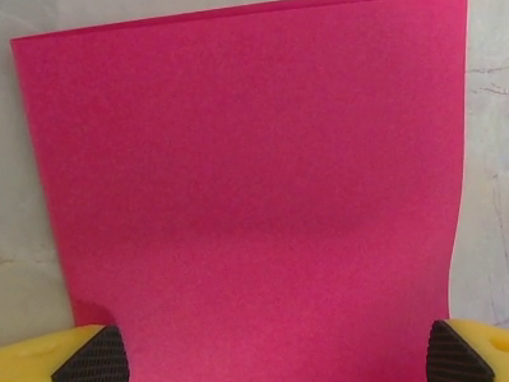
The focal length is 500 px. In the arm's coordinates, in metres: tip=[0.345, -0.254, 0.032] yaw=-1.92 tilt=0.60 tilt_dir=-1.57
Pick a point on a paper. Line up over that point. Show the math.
Paper: pixel (250, 170)
Where the gripper would land: (235, 312)
Gap right in the image ≈ 0.004 m
Gap up in the image ≈ 0.030 m
Image right, in the arm's axes = (cos(yaw), sin(yaw)) = (cos(-1.92), sin(-1.92)) = (-0.342, -0.940)
Image up, in the arm's axes = (-sin(yaw), cos(yaw)) = (0.940, -0.342)
Move = gap right × image right + gap up × image up = 0.004 × (-0.342, -0.940) + 0.030 × (0.940, -0.342) = (0.027, -0.014) m
Target = tip + move = (0.345, -0.254) + (0.027, -0.014) = (0.372, -0.268) m
Length of the move = √(0.027² + (-0.014)²) = 0.030 m
Lined up before the move (within 0.02 m)? 0.030 ≥ 0.02, so no
